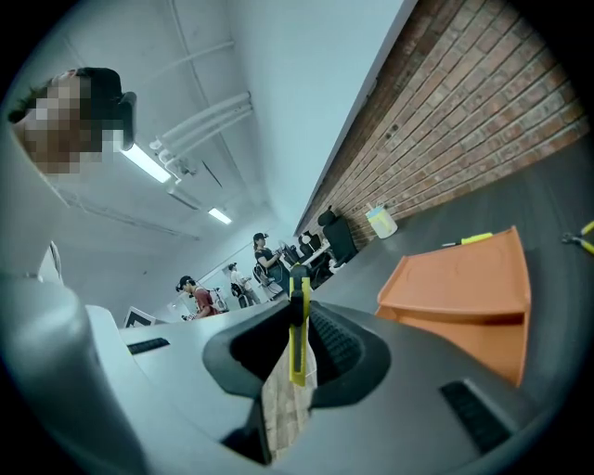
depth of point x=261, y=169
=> 2.75 m or so.
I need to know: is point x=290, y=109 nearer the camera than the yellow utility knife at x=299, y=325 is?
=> No.
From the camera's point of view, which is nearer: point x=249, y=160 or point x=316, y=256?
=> point x=316, y=256
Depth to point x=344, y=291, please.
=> 0.51 m.
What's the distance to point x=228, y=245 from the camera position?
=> About 4.48 m from the camera.
